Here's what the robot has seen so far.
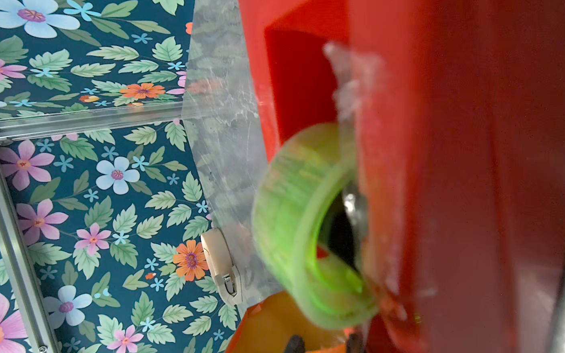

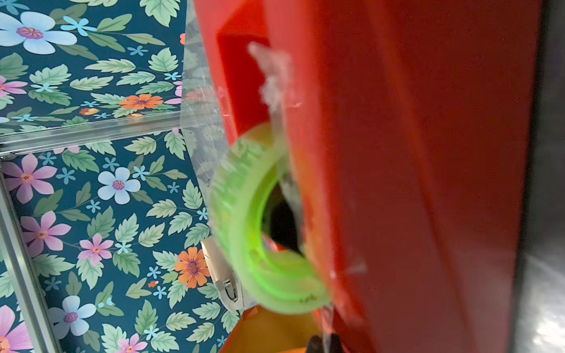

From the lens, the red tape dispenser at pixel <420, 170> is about 5 cm away.
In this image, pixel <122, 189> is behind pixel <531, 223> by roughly 70 cm.
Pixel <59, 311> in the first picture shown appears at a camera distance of 69 cm.
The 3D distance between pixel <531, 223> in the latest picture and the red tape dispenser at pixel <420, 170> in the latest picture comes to 5 cm.
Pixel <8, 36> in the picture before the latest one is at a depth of 44 cm.
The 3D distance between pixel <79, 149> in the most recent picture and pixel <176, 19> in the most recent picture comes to 49 cm.
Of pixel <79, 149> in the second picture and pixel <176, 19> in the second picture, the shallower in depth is pixel <176, 19> in the second picture.
